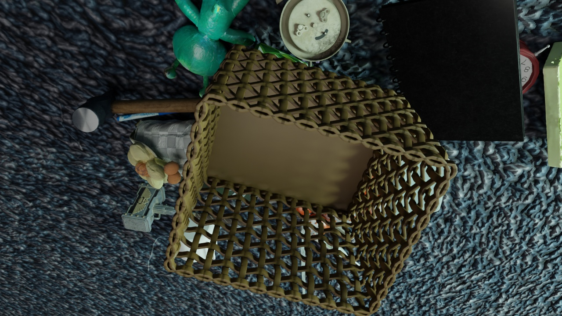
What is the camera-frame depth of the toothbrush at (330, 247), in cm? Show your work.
Opposite edges: (301, 263), (360, 264)
True size parallel to the image plane ≈ 13.3 cm
Apparent size = √((360 - 301)² + (264 - 263)²) = 59 px
Focal length ≈ 400 px
Distance from the camera = focal length · true size / apparent size = 400 · 13.3 / 59 = 90.2 cm
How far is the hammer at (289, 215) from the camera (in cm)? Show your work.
Opposite edges: (221, 218), (357, 246)
True size parallel to the image plane ≈ 27.3 cm
Apparent size = √((357 - 221)² + (246 - 218)²) = 139 px
Distance from the camera = focal length · true size / apparent size = 400 · 27.3 / 139 = 78.6 cm
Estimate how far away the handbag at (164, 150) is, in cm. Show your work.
Opposite edges: (156, 120), (156, 189)
True size parallel to the image plane ≈ 12.0 cm
Apparent size = 189 - 120 = 69 px
Distance from the camera = focal length · true size / apparent size = 400 · 12.0 / 69 = 69.6 cm
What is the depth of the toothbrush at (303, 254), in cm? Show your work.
Opposite edges: (301, 229), (304, 293)
True size parallel to the image plane ≈ 12.9 cm
Apparent size = √((304 - 301)² + (293 - 229)²) = 64 px
Distance from the camera = focal length · true size / apparent size = 400 · 12.9 / 64 = 80.6 cm
